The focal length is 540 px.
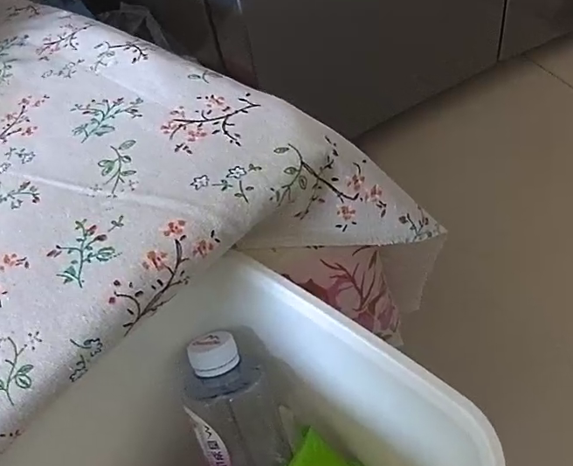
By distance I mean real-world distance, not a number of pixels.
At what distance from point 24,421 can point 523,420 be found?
0.46 metres

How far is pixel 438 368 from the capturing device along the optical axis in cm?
52.1

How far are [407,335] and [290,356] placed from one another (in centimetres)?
25.7

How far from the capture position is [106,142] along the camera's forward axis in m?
0.31

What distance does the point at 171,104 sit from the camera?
1.048 ft

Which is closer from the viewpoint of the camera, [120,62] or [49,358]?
[49,358]

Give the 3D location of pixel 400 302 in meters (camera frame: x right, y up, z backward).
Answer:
(0.099, -0.058, -0.456)

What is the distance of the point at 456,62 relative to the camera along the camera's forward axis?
688 millimetres

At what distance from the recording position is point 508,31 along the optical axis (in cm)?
71.6

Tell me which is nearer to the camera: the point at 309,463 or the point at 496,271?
the point at 309,463

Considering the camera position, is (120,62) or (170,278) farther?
(120,62)

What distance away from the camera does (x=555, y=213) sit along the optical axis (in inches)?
24.87

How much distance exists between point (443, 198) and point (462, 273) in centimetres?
10.9

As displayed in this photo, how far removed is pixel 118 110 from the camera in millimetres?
326

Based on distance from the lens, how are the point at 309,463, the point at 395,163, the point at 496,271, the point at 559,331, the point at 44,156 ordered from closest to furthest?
the point at 44,156 → the point at 309,463 → the point at 559,331 → the point at 496,271 → the point at 395,163

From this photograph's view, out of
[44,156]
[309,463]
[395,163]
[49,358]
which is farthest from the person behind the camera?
[395,163]

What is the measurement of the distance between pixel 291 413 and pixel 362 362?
112 mm

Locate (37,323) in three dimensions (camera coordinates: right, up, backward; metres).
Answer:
(-0.116, -0.039, -0.230)

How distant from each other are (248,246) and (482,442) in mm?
162

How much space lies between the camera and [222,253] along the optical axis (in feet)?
0.86

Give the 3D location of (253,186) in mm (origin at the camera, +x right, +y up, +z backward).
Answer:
(-16, 23, -266)

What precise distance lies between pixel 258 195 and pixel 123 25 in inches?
19.32

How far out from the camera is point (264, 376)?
341 mm
